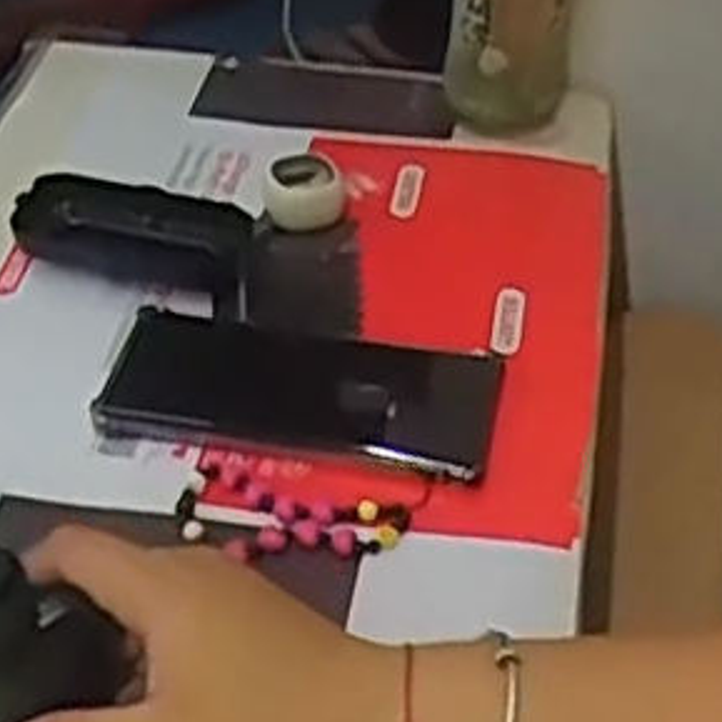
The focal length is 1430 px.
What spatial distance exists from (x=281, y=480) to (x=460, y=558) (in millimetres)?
81

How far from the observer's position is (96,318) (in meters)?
0.68

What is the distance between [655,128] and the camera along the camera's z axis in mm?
912

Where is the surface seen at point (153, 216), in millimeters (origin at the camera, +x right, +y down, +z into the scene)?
(-99, -69, 697)

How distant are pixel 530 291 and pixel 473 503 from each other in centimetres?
14.8

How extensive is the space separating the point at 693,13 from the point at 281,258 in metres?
0.27

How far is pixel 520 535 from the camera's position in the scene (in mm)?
569

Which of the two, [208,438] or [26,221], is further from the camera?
[26,221]

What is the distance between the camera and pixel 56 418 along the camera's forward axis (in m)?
0.66

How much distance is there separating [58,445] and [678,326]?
35.9 cm

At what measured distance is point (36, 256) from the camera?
68.4 cm

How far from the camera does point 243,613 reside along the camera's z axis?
0.44 metres

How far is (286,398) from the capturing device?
26.36 inches

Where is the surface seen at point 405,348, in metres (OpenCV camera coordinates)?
(0.020, -0.005, 0.641)

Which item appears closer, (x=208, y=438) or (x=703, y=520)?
(x=208, y=438)

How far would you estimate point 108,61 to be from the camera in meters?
0.83

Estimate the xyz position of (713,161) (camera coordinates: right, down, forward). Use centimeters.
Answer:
(22.7, -12.8, 91.7)

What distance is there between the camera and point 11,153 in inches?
28.74

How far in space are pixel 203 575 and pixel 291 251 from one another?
0.949ft

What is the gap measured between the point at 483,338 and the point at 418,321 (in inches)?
1.26
